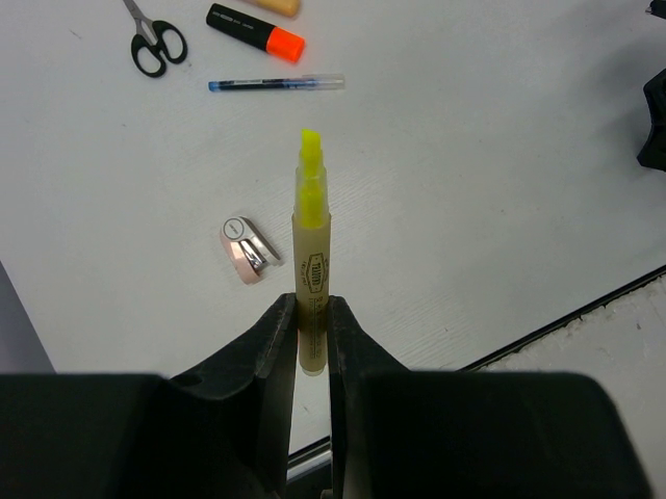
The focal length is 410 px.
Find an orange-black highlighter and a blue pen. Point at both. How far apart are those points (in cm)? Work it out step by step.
Orange-black highlighter: at (246, 28), depth ≈ 41.1 cm
Blue pen: at (310, 82), depth ≈ 41.7 cm
Offset in the image plane ≈ 8.5 cm
Depth offset = 41.7 - 41.1 = 0.6 cm
Total distance = √(offset in the image plane² + depth offset²) = √(8.5² + 0.6²) = 8.5 cm
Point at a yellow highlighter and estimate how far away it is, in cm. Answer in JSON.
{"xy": [310, 220], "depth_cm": 10.9}
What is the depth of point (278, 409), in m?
0.09
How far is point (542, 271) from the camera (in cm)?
40.3
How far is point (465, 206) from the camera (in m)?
0.41
